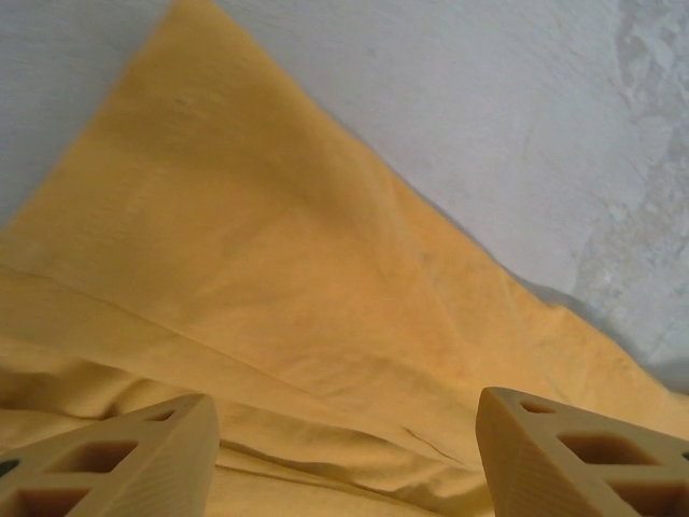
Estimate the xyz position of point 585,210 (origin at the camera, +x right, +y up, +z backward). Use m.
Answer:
(0.127, 0.023, -0.216)

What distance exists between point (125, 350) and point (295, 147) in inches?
3.12

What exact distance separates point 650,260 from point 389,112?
201 mm

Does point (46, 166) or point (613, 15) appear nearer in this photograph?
point (46, 166)

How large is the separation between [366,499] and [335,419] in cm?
4.1

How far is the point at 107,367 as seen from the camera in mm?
121

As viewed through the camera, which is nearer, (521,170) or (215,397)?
(215,397)

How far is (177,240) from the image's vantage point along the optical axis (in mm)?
122

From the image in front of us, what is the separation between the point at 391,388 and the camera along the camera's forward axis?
15.9 cm

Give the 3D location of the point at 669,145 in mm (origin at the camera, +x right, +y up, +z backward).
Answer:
(192, 64, -242)

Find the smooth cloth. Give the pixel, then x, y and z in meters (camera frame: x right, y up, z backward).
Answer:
[269, 280], at (-0.023, -0.008, -0.135)

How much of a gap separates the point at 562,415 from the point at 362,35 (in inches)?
5.24

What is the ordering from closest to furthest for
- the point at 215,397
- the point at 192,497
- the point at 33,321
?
the point at 192,497, the point at 33,321, the point at 215,397

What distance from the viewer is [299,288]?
5.48 inches

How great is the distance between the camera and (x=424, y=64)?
0.16m

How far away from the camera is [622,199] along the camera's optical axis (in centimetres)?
22.9

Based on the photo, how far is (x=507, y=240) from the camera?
194 mm

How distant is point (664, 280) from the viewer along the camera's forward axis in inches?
10.23
